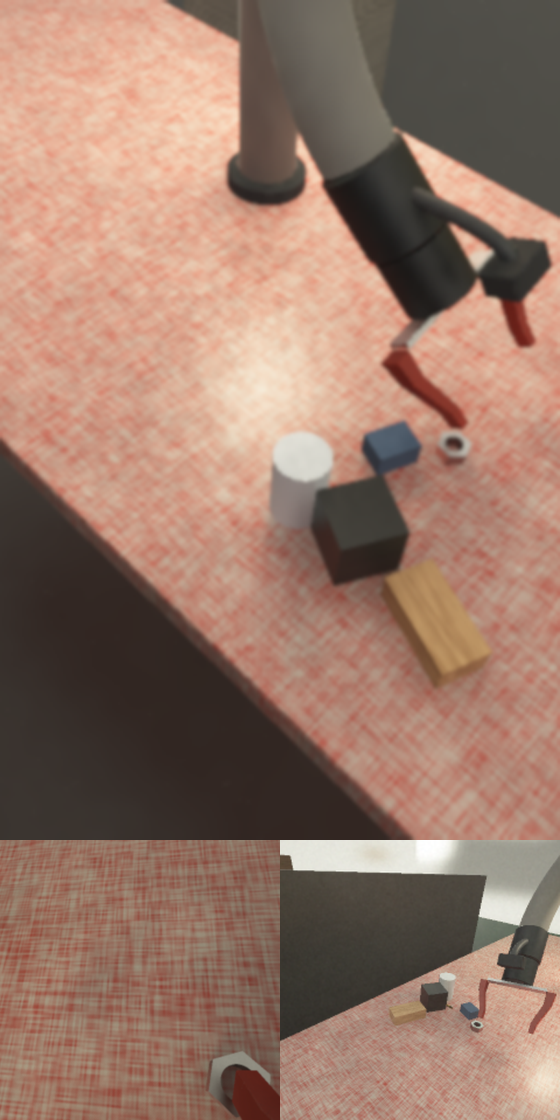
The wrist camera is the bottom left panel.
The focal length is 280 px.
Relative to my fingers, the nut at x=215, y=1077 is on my right.
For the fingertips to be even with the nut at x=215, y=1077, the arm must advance 1.9 cm.
